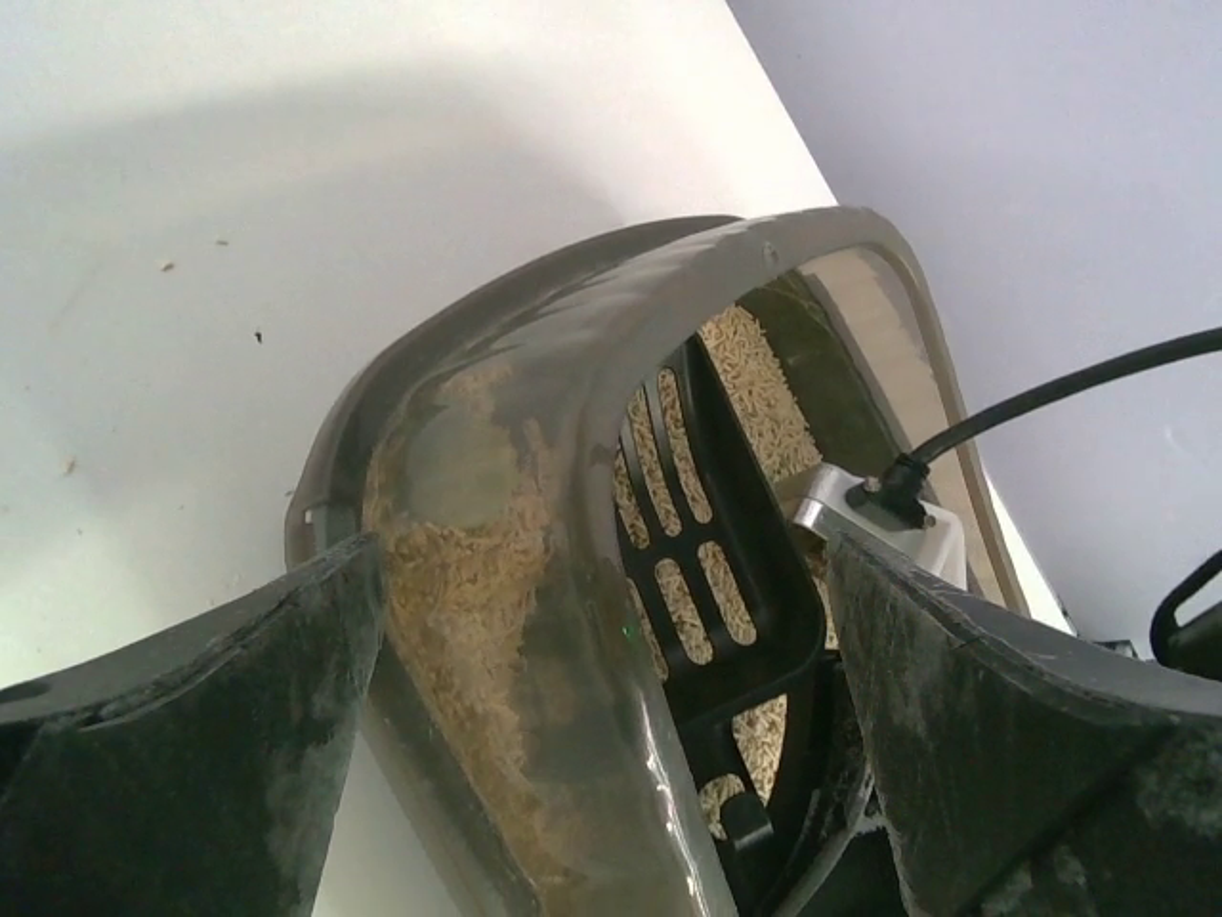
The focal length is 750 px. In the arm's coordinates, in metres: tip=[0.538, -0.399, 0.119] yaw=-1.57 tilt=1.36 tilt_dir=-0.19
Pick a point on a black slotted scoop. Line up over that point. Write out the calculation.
Black slotted scoop: at (695, 556)
Going straight down, the gripper lands at: (387, 626)
Error right in the picture ≈ 0.080 m
Error up in the picture ≈ 0.024 m
Picture right, in the arm's axes = (cos(yaw), sin(yaw)) = (cos(-1.57), sin(-1.57)) = (0.001, -1.000)
Picture up, in the arm's axes = (-sin(yaw), cos(yaw)) = (1.000, 0.001)
Move = error right * picture right + error up * picture up = 0.080 * (0.001, -1.000) + 0.024 * (1.000, 0.001) = (0.024, -0.080) m
New position = tip + move = (0.538, -0.399) + (0.024, -0.080) = (0.562, -0.479) m
Distance to move = sqrt(0.024^2 + (-0.080)^2) = 0.084 m
Already lined up (within 0.02 m)? 0.084 >= 0.02, so no
